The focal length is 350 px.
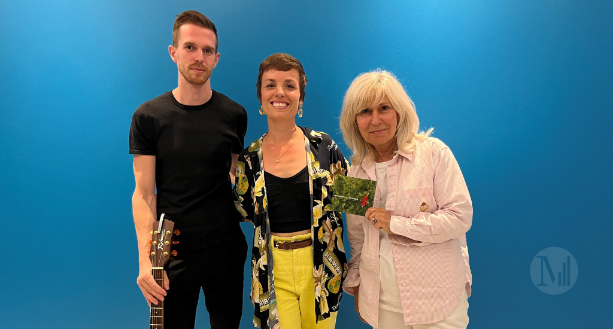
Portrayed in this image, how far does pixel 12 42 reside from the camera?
2494 millimetres

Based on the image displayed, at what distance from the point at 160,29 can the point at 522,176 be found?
283cm

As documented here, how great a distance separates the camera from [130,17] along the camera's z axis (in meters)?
2.49

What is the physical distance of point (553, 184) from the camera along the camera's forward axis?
247 centimetres

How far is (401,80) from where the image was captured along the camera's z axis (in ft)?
8.24

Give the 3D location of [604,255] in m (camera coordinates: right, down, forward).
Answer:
(2.12, 0.64, 2.45)

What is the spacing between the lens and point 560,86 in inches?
95.0

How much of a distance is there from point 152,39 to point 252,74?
77cm

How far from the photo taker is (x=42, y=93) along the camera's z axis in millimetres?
2523

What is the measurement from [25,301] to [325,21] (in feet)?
10.1

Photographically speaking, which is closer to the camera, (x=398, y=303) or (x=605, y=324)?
(x=398, y=303)

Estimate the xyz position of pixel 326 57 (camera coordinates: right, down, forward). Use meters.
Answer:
(0.15, -0.79, 2.53)

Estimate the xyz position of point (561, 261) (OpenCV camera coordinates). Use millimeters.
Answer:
(1844, 703, 2496)

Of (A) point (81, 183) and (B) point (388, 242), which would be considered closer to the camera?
(B) point (388, 242)

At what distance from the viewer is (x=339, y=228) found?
1.91 meters

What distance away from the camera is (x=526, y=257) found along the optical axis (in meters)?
2.52

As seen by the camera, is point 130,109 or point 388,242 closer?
point 388,242

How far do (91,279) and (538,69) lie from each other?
361 centimetres

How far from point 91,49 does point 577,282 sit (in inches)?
153

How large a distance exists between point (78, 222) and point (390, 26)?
2723 mm

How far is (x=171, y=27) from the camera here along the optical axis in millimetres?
2529
